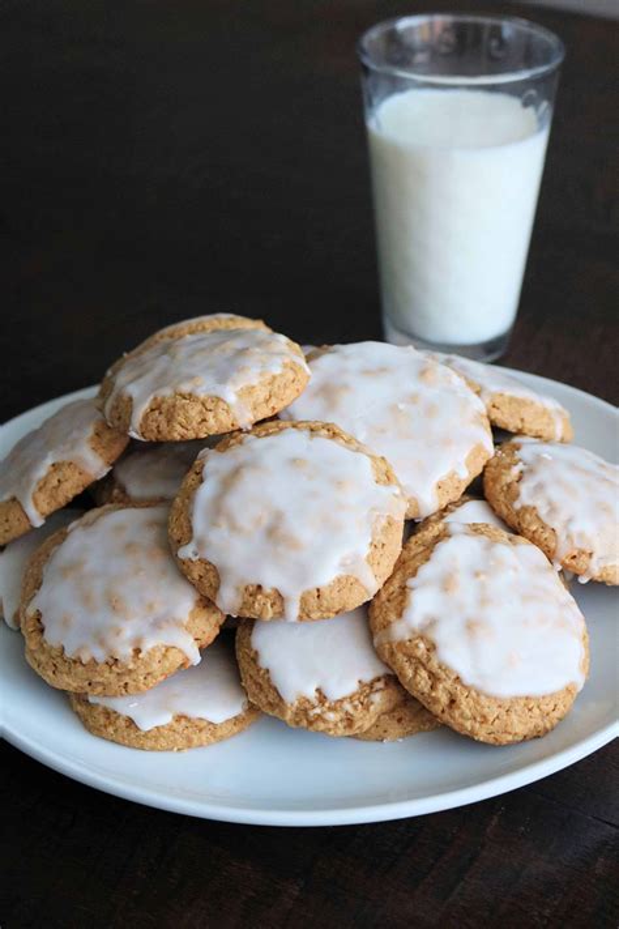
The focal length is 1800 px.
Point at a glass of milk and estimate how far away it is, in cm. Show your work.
Location: (456, 171)
Edge pixels: (448, 349), (464, 15)
Size in the image = sqrt((464 - 448)^2 + (349 - 15)^2) = 334 px
True size ≈ 14.0 cm
Distance from the camera = focal length * true size / size in the image = 1800 * 14.0 / 334 = 75.4 cm
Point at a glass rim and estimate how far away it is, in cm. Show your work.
Location: (461, 77)
Edge pixels: (357, 48), (563, 51)
Size in the image = sqrt((563 - 357)^2 + (51 - 48)^2) = 206 px
True size ≈ 8.6 cm
Distance from the camera = focal length * true size / size in the image = 1800 * 8.6 / 206 = 75.1 cm
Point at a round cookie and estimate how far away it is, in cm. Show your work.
Location: (287, 521)
Edge pixels: (170, 529), (402, 516)
Size in the image = sqrt((402 - 170)^2 + (529 - 516)^2) = 232 px
True size ≈ 7.4 cm
Distance from the camera = focal length * true size / size in the image = 1800 * 7.4 / 232 = 57.4 cm
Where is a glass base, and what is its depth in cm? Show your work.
Location: (462, 350)
Edge pixels: (385, 335), (506, 350)
Size in the image = sqrt((506 - 385)^2 + (350 - 335)^2) = 122 px
True size ≈ 5.3 cm
Distance from the camera = focal length * true size / size in the image = 1800 * 5.3 / 122 = 78.2 cm
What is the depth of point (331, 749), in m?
0.58
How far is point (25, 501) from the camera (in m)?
0.62
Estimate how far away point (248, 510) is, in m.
0.57
